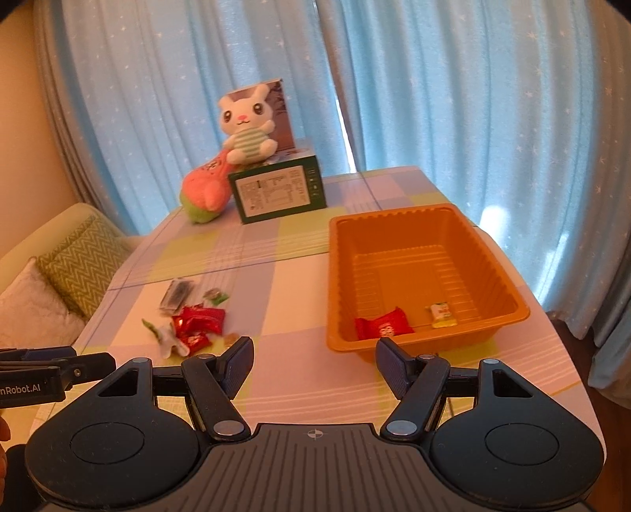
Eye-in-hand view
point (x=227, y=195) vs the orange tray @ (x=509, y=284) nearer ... orange tray @ (x=509, y=284)
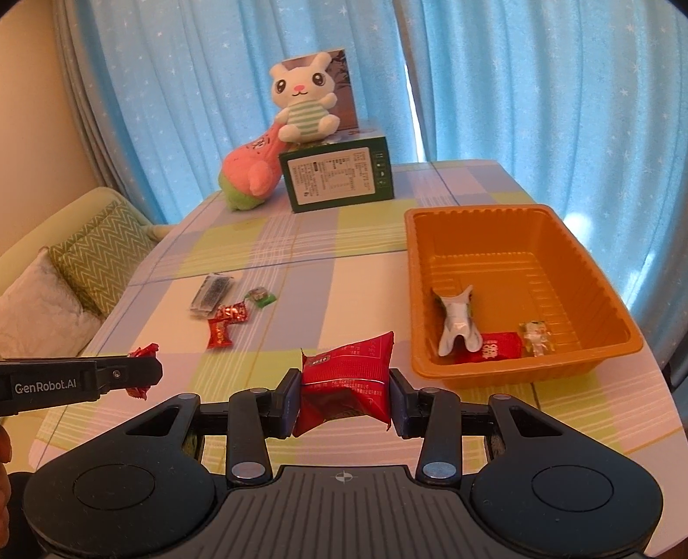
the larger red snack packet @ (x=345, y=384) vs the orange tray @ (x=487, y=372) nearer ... larger red snack packet
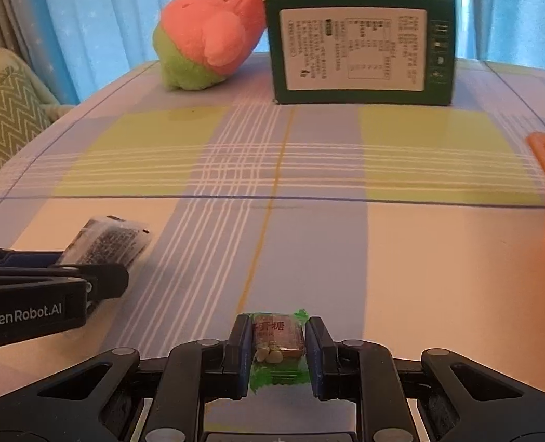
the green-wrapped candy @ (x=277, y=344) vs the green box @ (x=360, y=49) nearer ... green-wrapped candy
